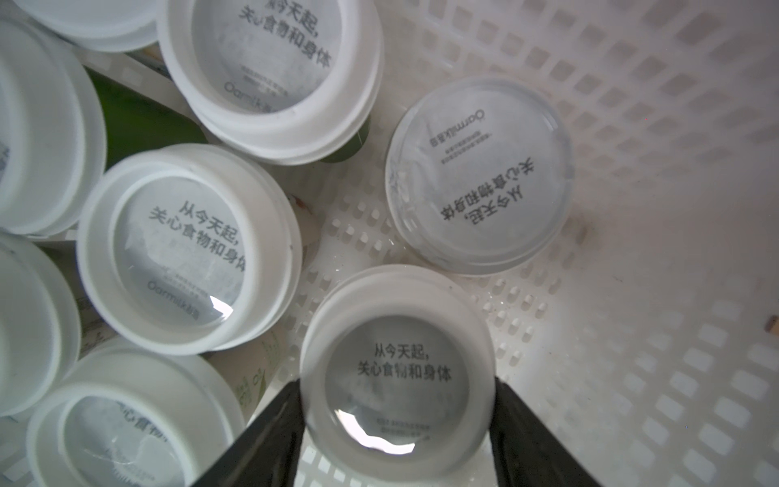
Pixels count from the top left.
### Suppose the planner flips the frame vertically. Which side, left or right, holds the white perforated plastic basket at [637, 349]?
Right

### If I flick the white perforated plastic basket at [637, 349] sideways toward whichever left-or-right border of the image is farthest, does it go left or right?
Left

